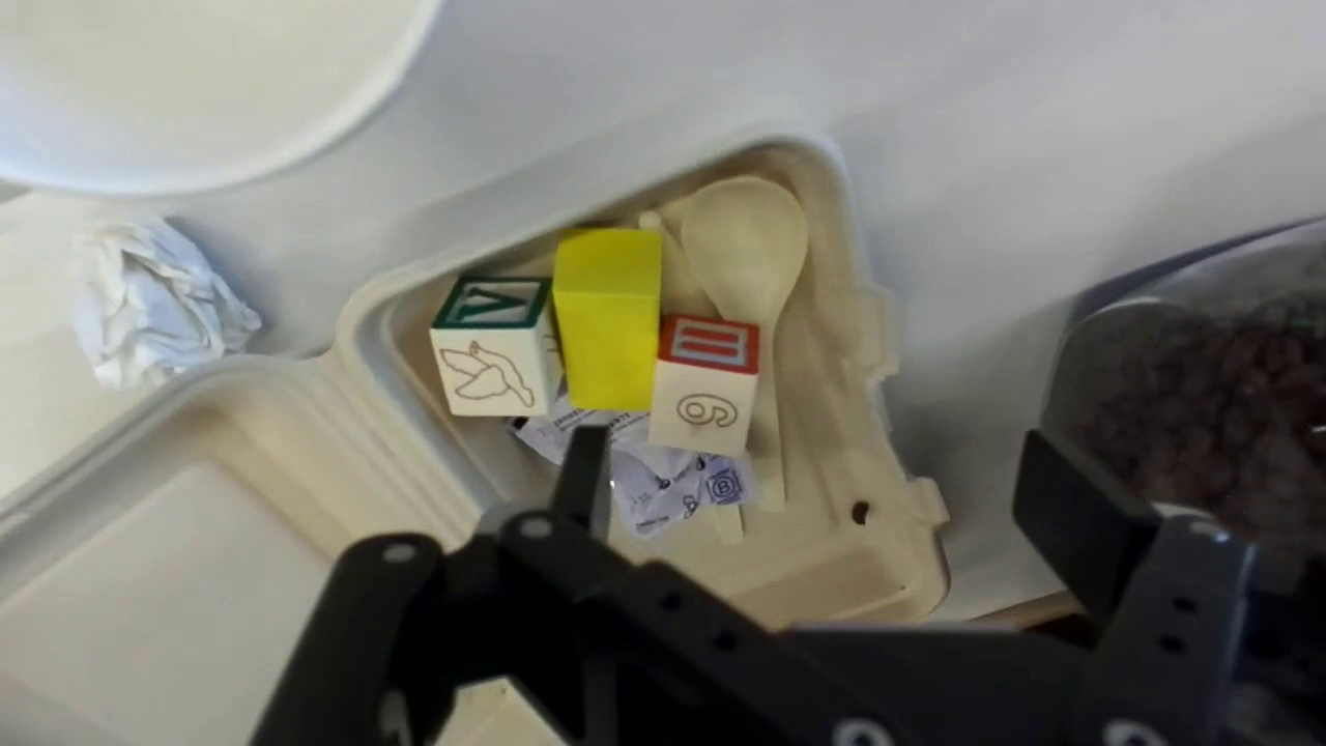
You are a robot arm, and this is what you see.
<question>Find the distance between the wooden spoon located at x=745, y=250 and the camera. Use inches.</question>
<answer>8.8 in, roughly.</answer>
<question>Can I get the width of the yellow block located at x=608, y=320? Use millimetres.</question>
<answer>Around 29 mm, I'd say.</answer>
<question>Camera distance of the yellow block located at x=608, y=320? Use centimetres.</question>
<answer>Roughly 21.6 cm.</answer>
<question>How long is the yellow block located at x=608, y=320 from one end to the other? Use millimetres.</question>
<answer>About 56 mm, I think.</answer>
